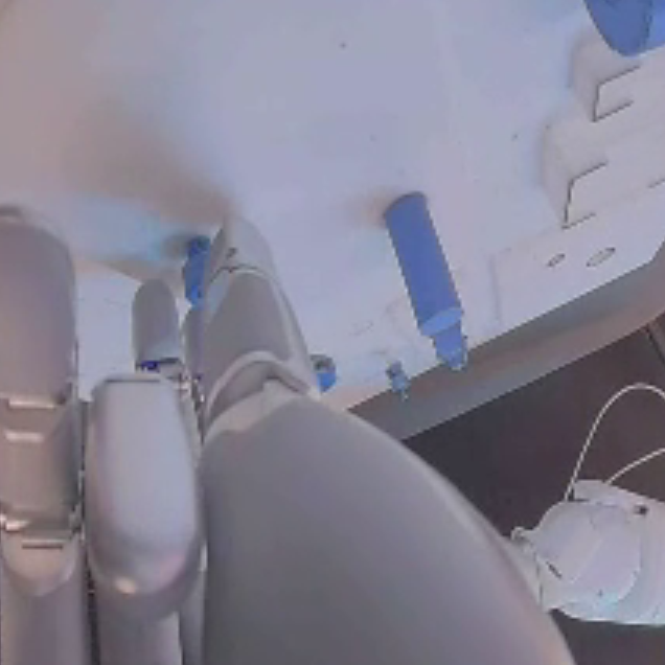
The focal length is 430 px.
The distance from the camera to pixel (x=547, y=174) comes out to 0.17 m.
The actual distance between pixel (x=597, y=17) and pixel (x=330, y=239) is close to 0.12 m.
In this image, the depth of pixel (x=365, y=67) is roughly 0.11 m.
Measured point to point, pixel (x=64, y=70) and pixel (x=365, y=67) are 0.08 m apart.
For pixel (x=64, y=70) versus pixel (x=330, y=239), closer to the camera is pixel (x=64, y=70).
Relative to the camera, pixel (x=597, y=17) sits at a depth of 0.10 m.
In this image, the depth of pixel (x=600, y=356) is roughly 0.71 m.
